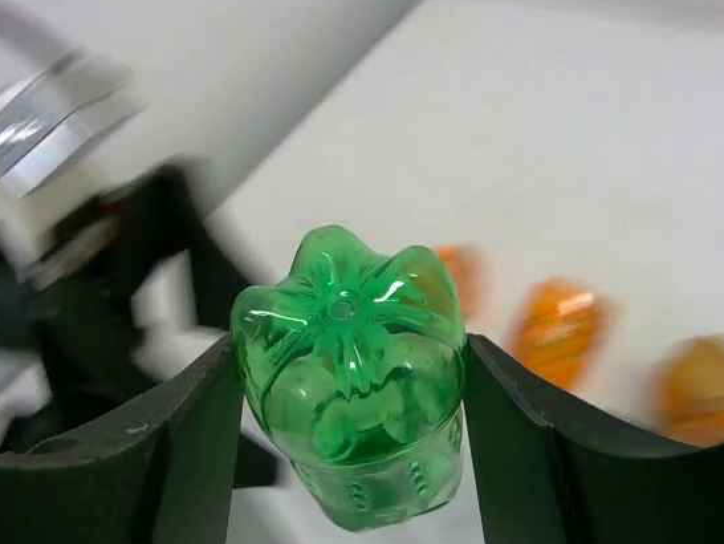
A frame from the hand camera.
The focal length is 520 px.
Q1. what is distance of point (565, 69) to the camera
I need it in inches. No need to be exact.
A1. 24 inches

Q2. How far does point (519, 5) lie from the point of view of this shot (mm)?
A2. 714 millimetres

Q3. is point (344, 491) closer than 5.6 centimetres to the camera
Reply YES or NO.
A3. NO

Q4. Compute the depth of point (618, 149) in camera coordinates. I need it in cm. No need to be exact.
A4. 52 centimetres

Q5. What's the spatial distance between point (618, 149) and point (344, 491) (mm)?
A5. 500 millimetres

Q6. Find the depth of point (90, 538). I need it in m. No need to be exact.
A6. 0.06 metres

